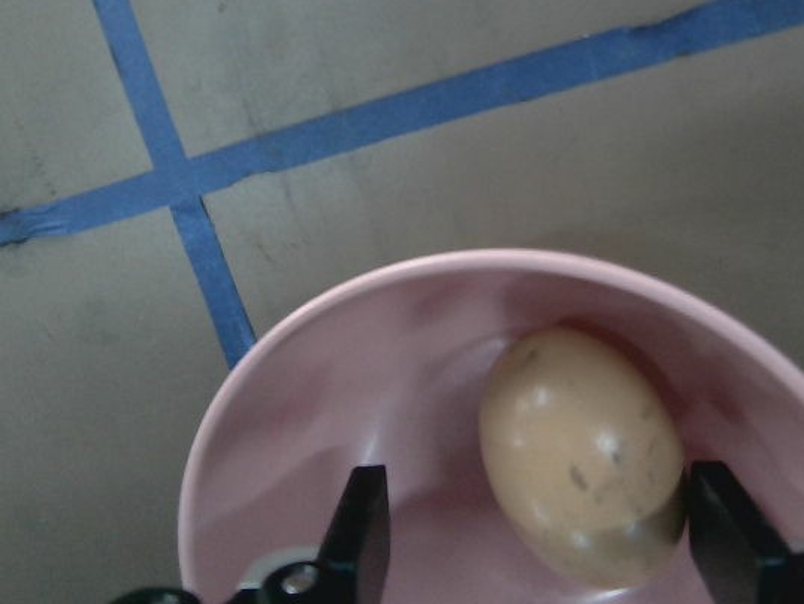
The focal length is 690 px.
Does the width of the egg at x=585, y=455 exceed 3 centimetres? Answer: Yes.
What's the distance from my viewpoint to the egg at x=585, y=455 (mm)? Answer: In this image, the depth of the egg at x=585, y=455 is roughly 137 millimetres.
